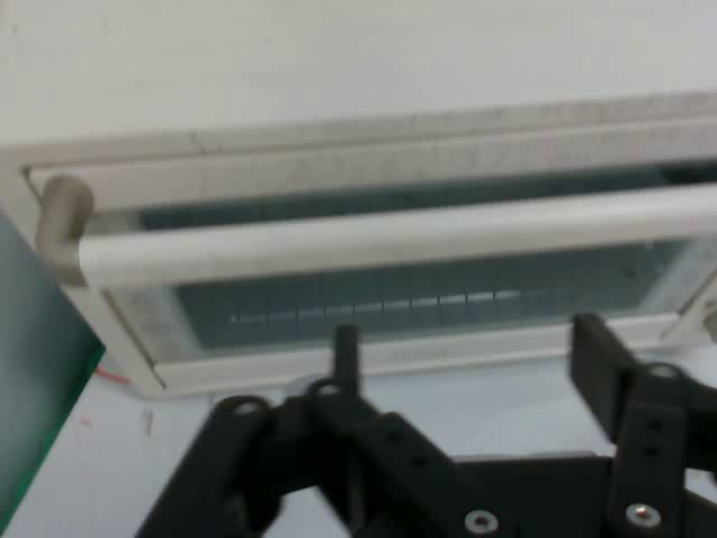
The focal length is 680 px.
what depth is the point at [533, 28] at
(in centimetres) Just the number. 32.2
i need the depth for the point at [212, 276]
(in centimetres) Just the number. 28.8
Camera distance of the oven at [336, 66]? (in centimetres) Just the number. 30.9
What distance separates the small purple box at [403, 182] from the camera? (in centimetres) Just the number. Not found.
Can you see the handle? Yep.
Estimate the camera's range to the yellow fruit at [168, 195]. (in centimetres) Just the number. Not in this picture.
